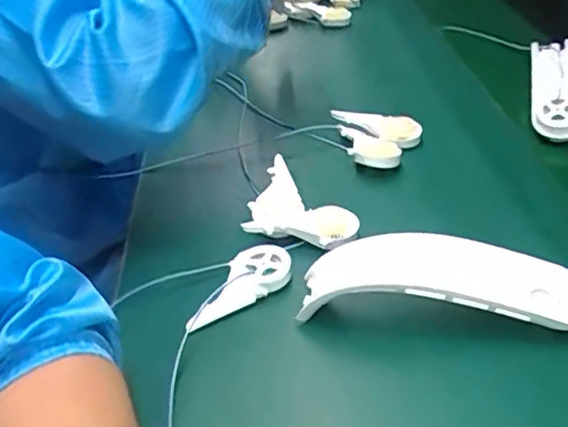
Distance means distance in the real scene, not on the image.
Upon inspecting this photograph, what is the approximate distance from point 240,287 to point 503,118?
0.345 metres

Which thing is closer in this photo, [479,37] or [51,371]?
[51,371]

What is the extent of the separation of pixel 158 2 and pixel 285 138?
0.218m

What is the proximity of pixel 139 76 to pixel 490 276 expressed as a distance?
290mm

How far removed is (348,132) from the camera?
24.25 inches

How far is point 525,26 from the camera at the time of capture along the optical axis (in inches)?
29.05

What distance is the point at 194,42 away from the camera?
0.450 meters

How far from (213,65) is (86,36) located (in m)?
0.095

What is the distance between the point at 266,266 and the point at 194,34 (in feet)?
0.601

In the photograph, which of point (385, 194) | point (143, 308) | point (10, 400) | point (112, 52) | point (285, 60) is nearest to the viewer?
point (10, 400)

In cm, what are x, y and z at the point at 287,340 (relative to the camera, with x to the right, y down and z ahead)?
(0.2, 9.0, 42.3)

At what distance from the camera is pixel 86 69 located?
44.2 centimetres

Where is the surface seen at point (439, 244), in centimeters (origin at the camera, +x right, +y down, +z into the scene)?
(10.8, 2.1, 41.4)

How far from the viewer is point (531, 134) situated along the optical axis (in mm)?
599

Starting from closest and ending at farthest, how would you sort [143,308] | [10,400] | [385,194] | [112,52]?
[10,400] → [112,52] → [143,308] → [385,194]

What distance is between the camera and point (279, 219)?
1.636 ft

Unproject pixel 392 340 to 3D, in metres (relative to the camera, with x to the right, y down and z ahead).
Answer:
(0.074, 0.087, 0.409)

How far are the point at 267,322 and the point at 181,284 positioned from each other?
0.095m

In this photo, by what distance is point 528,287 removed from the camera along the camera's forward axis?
41.1 cm

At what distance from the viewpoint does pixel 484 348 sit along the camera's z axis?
15.21 inches

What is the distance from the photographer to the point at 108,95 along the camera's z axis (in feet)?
1.447

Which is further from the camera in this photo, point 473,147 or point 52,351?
point 473,147

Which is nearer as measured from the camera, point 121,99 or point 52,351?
point 52,351
